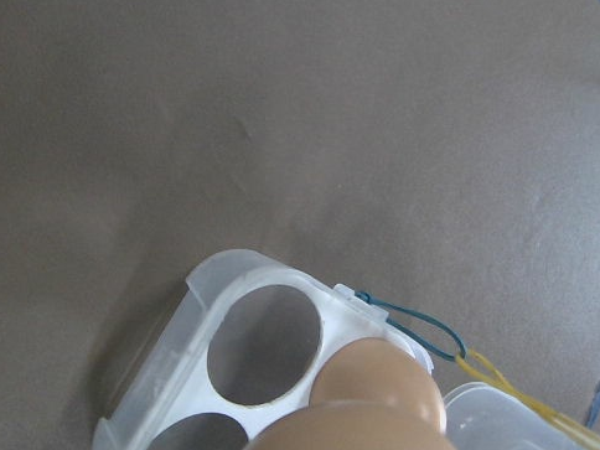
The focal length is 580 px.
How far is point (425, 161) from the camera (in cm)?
25.8
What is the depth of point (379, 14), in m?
0.235
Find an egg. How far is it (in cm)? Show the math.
Location: (342, 434)
Edges: (255, 436), (444, 436)
Apparent span = 444 - 255 = 189 px
Real span ≈ 4.8 cm
Distance = focal length × real span / apparent span = 580 × 4.8 / 189 = 14.7 cm
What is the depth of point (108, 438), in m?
0.191
